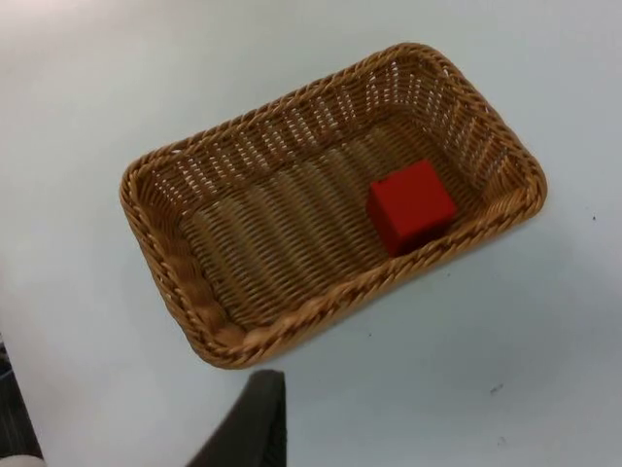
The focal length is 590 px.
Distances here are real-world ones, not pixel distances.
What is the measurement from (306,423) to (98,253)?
0.751ft

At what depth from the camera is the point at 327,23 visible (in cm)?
62.3

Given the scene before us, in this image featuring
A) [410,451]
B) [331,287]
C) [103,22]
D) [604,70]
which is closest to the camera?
[410,451]

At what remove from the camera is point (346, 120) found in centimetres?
53.3

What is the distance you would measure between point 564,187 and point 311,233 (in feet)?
0.745

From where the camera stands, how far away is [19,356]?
1.543 feet

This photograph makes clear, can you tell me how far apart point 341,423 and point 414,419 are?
0.175ft

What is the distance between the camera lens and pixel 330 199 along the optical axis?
0.511 meters

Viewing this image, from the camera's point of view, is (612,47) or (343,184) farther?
(612,47)

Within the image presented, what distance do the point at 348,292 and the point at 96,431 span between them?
213mm

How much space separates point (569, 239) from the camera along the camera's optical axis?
500mm

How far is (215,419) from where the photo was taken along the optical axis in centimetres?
44.2

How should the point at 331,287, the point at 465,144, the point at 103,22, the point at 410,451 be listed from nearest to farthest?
the point at 410,451, the point at 331,287, the point at 465,144, the point at 103,22

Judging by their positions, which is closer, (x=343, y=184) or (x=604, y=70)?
(x=343, y=184)

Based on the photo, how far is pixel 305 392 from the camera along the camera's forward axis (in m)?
0.448

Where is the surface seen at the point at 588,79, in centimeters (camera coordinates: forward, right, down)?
(57.9, 26.9, -16.6)

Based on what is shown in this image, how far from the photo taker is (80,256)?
508mm

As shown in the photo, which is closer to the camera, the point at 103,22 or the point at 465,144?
the point at 465,144

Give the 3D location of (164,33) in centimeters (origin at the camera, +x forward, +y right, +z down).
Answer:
(62.4, -15.2, -22.6)

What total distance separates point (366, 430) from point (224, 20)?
0.441m

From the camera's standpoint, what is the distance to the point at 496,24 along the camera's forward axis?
0.616 m

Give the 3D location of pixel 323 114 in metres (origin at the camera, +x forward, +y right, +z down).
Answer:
(0.516, 0.011, -0.118)

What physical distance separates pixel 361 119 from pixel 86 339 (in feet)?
0.987
